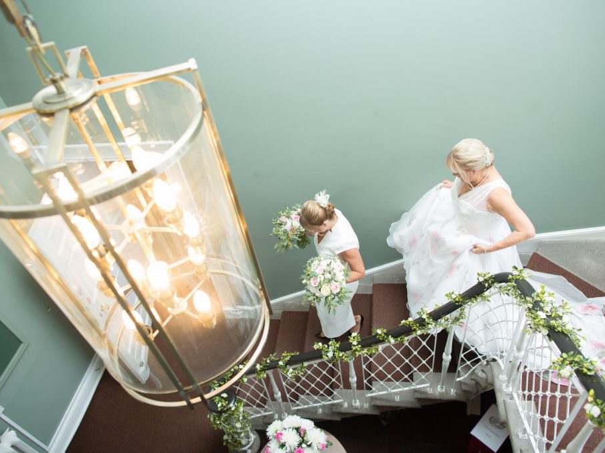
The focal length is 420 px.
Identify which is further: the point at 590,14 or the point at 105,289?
the point at 590,14

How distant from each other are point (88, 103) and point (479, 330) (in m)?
2.73

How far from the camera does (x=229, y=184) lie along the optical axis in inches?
49.6

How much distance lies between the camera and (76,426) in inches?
155

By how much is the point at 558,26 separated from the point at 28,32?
119 inches

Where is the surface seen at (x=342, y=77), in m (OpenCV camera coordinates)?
(0.29, -1.09, 3.05)

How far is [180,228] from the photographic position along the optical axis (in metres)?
1.22

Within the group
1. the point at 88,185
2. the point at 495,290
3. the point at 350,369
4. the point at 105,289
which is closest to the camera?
the point at 105,289

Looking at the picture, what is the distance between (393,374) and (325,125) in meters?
2.08

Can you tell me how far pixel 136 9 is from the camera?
2.79m

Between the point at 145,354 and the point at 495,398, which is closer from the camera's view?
the point at 145,354

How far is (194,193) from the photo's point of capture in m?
1.15

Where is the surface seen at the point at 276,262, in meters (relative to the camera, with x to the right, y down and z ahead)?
(-0.26, 0.37, 4.28)

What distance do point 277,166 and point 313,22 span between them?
1.18m

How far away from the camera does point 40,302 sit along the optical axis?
355cm

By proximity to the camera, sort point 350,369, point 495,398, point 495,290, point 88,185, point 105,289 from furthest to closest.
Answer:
point 495,398, point 350,369, point 495,290, point 88,185, point 105,289

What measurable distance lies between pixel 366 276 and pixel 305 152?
1.51 m

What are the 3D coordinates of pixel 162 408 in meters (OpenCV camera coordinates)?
(-1.32, 1.73, 3.96)

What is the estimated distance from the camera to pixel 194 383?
1.17 meters

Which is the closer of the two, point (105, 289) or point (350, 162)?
point (105, 289)

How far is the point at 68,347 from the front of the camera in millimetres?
3887

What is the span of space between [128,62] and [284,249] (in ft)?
5.99

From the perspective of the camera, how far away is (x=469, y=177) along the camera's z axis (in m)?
2.75
